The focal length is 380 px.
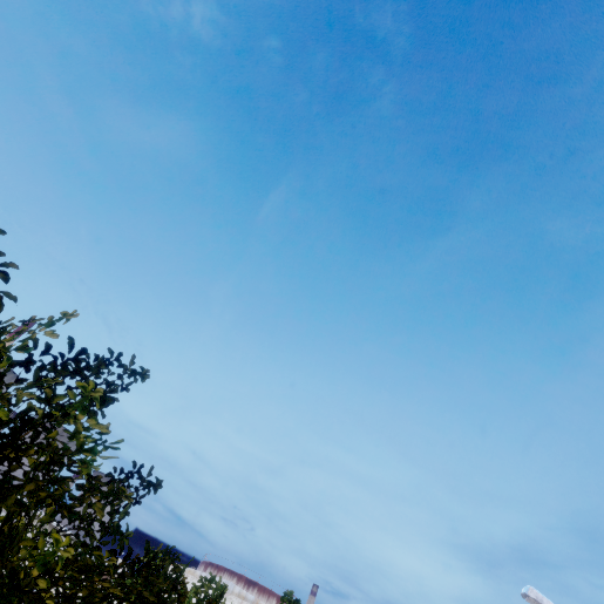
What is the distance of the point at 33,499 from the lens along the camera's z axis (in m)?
3.75

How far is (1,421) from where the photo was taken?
394 cm

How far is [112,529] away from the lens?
595 cm

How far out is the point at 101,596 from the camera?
334 centimetres

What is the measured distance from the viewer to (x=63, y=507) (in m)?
3.07

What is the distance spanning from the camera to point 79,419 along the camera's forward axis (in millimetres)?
4227

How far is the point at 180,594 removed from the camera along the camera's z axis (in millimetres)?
12056

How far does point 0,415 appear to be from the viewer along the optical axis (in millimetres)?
3701
